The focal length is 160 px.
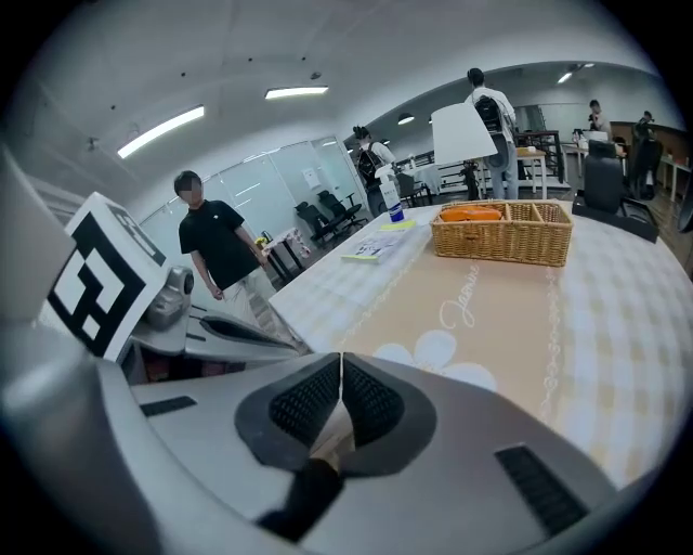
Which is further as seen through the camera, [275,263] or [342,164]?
[342,164]

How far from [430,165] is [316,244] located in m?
2.856

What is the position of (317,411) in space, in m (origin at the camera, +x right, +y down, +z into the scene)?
(-0.015, 0.077, 0.076)

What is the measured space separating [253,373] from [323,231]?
3387 millimetres

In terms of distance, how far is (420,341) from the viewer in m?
0.231

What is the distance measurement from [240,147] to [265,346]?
13.066 ft

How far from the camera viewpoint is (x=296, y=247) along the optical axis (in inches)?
119.17

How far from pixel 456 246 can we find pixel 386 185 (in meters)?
0.418

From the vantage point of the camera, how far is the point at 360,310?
1.144ft

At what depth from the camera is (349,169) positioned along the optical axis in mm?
4116

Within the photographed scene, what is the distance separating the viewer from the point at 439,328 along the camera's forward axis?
9.18 inches

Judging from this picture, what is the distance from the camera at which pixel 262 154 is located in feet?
8.889

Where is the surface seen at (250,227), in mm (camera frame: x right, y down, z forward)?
(-1793, -917, 2802)

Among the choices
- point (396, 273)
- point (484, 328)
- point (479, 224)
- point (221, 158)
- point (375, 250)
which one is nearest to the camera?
point (484, 328)

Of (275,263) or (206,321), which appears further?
(275,263)

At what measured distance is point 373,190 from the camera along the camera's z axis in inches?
74.17

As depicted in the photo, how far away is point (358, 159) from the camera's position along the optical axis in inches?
70.06

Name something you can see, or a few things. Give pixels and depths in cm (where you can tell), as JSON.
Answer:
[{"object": "basket", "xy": [502, 233]}, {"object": "orange packs", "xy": [473, 216], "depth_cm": 30.5}]
